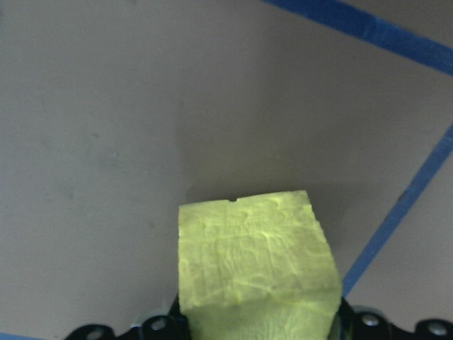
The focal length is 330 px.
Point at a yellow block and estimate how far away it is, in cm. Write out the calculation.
Pixel: (255, 265)
Opposite edges: (178, 265), (335, 265)
Size in the image = 335 - 178 = 157 px
True size ~ 6.0 cm
Distance = focal length * true size / size in the image = 330 * 6.0 / 157 = 12.6 cm
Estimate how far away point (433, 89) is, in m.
0.147
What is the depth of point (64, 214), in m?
0.168
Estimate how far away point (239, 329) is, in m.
0.122
